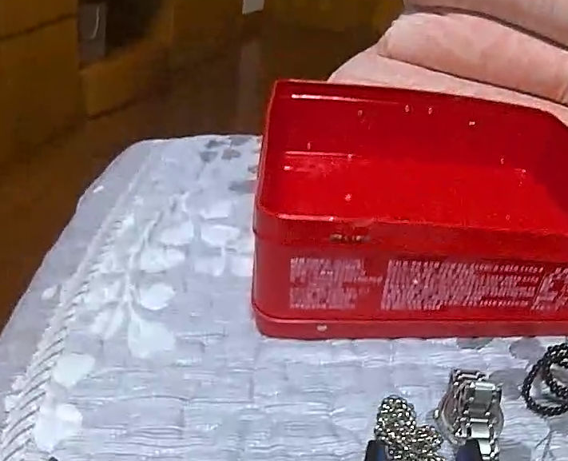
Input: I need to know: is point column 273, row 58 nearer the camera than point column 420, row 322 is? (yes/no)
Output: no
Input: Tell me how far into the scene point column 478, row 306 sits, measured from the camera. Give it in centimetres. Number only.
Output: 23.0
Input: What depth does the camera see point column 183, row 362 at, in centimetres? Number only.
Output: 22.8
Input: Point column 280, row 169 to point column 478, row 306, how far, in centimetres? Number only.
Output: 21.9
